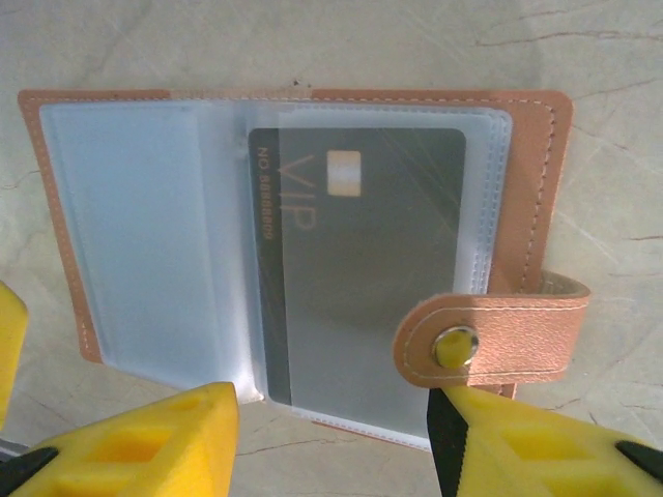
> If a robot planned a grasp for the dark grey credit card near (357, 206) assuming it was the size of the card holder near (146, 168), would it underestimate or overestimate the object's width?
overestimate
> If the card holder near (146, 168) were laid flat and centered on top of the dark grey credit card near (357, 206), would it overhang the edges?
yes
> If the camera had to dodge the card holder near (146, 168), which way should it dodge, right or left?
right
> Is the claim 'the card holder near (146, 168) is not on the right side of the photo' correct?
yes
